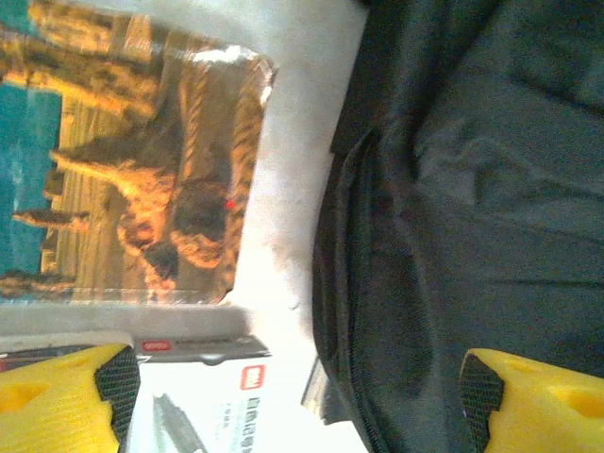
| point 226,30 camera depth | 22.8 centimeters |
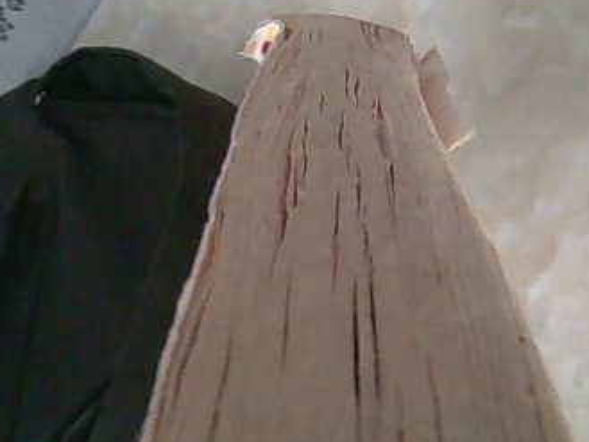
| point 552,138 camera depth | 28.9 centimeters |
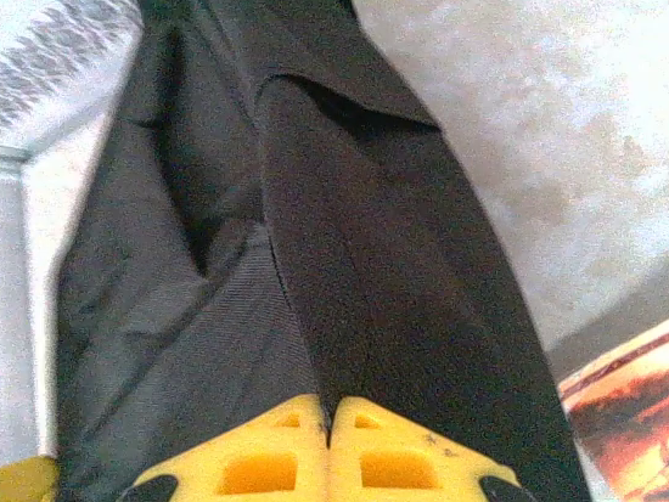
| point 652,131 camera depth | 25.0 centimeters |
